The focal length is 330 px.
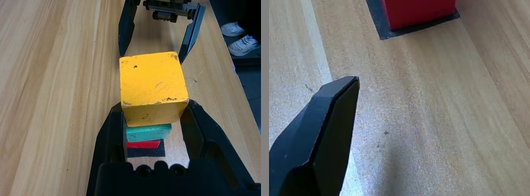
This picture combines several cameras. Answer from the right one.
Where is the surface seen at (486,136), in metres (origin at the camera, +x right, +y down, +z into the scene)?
(0.043, 0.019, 0.161)

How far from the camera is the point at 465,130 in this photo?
6.43 inches

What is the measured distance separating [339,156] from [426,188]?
6.2 centimetres

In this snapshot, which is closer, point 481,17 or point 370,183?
point 370,183

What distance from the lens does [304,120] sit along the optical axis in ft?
0.31

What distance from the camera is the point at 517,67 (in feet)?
0.57

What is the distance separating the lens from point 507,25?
18.6 cm

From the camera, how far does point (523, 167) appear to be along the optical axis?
0.15m

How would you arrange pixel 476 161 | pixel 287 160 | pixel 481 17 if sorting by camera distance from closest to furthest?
1. pixel 287 160
2. pixel 476 161
3. pixel 481 17

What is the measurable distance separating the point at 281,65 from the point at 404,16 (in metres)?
0.07

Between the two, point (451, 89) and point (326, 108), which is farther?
point (451, 89)

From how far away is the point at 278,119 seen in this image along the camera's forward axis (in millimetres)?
175

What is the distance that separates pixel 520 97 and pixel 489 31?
0.04m

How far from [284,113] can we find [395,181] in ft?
0.23

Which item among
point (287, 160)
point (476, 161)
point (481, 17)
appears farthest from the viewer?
point (481, 17)

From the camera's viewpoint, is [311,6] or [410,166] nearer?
[410,166]

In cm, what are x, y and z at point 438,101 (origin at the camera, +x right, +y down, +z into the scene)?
(2.1, 0.2, 17.1)

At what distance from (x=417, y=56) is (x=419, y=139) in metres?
0.05

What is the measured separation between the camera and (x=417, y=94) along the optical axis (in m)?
0.17

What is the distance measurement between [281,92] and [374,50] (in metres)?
0.06

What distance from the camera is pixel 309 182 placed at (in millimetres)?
85

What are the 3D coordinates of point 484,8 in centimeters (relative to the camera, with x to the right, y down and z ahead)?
(5.2, -5.5, 19.3)

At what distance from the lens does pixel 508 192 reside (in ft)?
0.49
